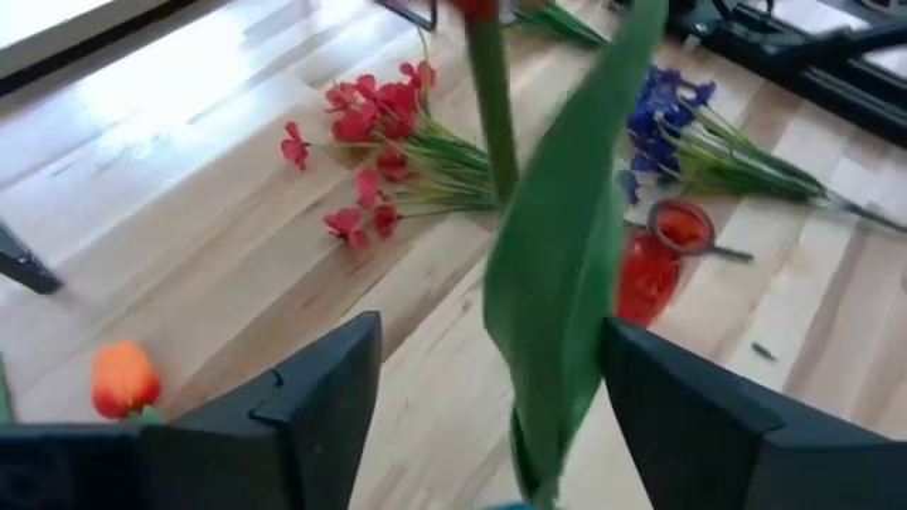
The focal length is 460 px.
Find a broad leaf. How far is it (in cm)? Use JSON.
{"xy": [556, 254], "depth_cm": 9.4}
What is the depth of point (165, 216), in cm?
34.6
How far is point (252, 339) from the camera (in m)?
0.306
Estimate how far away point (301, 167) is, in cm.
37.1
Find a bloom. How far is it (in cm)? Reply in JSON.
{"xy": [294, 146], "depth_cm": 35.9}
